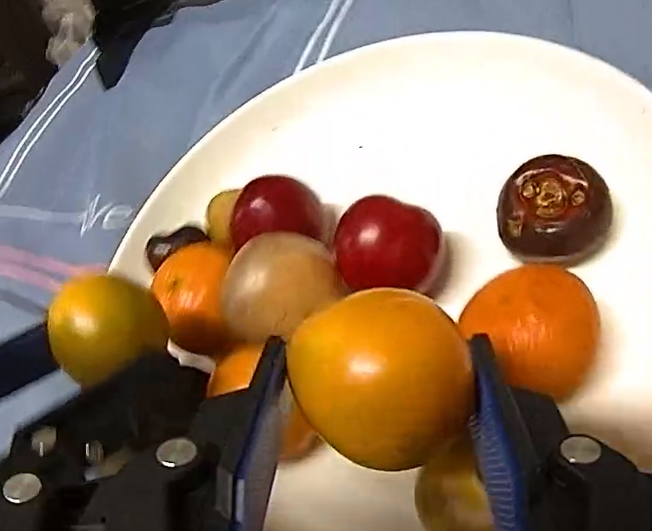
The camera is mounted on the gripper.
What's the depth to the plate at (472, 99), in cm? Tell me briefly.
Roughly 22.6 cm from the viewpoint.
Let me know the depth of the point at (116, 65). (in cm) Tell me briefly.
The camera is 46.7 cm from the point at (116, 65).
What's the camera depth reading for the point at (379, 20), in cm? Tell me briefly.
It's 33.0 cm away.
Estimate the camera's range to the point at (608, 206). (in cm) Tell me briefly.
It's roughly 16.4 cm from the lens.
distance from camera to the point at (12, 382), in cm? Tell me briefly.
15.5 cm from the camera.
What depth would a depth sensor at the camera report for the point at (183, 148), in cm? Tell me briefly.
That's 32.6 cm.
